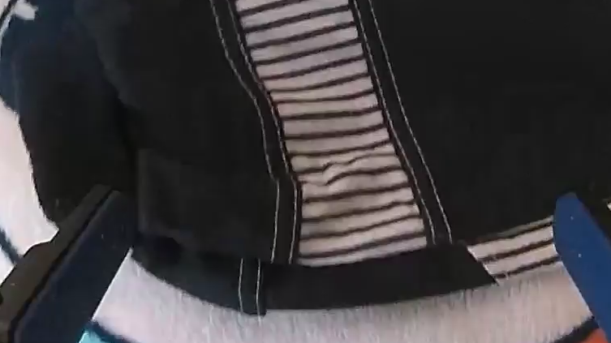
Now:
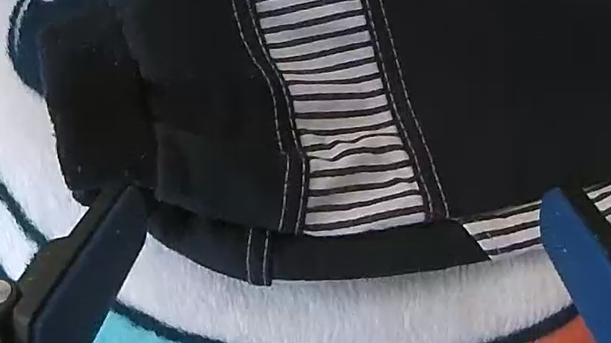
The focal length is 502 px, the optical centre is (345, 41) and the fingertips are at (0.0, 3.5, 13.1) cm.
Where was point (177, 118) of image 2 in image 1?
[159, 144]
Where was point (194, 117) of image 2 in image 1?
[177, 143]
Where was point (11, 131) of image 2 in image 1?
out of view
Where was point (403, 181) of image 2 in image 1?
[402, 204]
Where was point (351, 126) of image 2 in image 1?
[345, 147]
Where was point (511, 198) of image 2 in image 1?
[517, 218]
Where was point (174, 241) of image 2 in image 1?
[163, 271]
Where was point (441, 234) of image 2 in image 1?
[444, 259]
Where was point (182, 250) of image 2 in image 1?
[173, 280]
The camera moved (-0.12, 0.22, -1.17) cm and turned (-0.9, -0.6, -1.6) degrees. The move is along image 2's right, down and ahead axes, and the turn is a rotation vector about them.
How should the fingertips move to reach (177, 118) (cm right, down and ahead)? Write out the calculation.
Same point in image 1: (159, 144)
Lens distortion: too large to triangulate
Depth by eye ≈ 16.5 cm
Right of the camera ≈ -5.8 cm
Down from the camera ≈ 2.7 cm
Offset = (right, down, depth) - fingertips = (-5.8, 2.7, 16.5) - (0.0, 3.5, 13.1) = (-5.8, -0.8, 3.4) cm
Between the fingers? no
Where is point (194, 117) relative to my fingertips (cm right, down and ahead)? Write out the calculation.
Same point in image 1: (177, 143)
Lens distortion: too large to triangulate
Depth by eye ≈ 16.7 cm
Right of the camera ≈ -5.2 cm
Down from the camera ≈ 2.7 cm
Offset = (right, down, depth) - fingertips = (-5.2, 2.7, 16.7) - (0.0, 3.5, 13.1) = (-5.2, -0.8, 3.6) cm
Between the fingers? no
